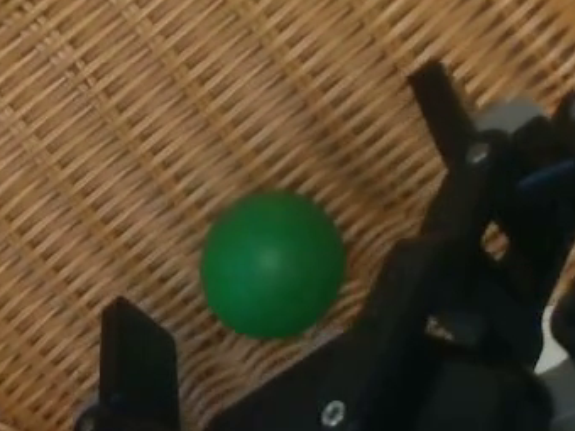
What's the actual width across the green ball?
4 centimeters
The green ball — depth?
30 centimeters
